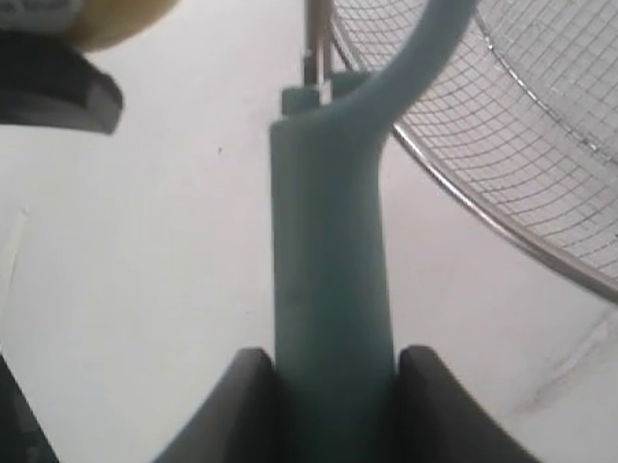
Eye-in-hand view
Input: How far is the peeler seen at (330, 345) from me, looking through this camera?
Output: Roughly 103mm.
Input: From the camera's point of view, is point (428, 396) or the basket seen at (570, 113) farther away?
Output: The basket seen at (570, 113), I'd say.
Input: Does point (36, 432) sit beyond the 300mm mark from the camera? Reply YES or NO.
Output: YES
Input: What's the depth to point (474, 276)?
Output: Its depth is about 267mm.
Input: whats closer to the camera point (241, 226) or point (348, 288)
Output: Point (348, 288), I think.
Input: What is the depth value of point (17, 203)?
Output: Roughly 429mm from the viewpoint.
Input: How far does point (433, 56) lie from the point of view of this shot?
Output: Roughly 115mm from the viewpoint.
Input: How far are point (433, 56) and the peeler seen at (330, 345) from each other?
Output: ~52mm
